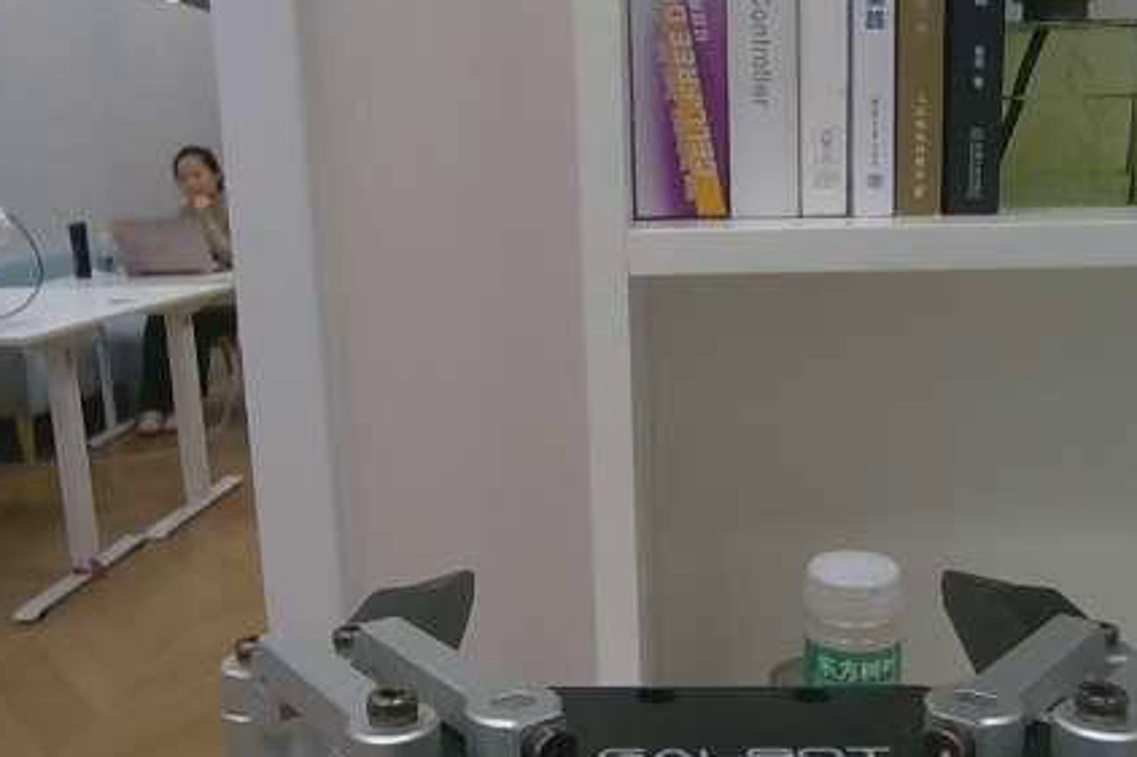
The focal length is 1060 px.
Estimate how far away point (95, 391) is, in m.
4.218
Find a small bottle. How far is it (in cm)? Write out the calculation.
Position in the image: (852, 594)
Edge pixels: (806, 618), (901, 618)
Apparent span = 901 − 806 = 95 px
True span ≈ 3.9 cm
Distance = focal length × true span / apparent span = 1060 × 3.9 / 95 = 43.5 cm
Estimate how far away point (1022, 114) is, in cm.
52.3
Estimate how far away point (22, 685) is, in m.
2.309
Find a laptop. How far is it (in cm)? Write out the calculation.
Position in the image: (171, 243)
Edge pixels: (117, 248), (206, 244)
Apparent span = √((206 − 117)² + (248 − 244)²) = 89 px
True span ≈ 34.2 cm
Distance = focal length × true span / apparent span = 1060 × 34.2 / 89 = 407.3 cm
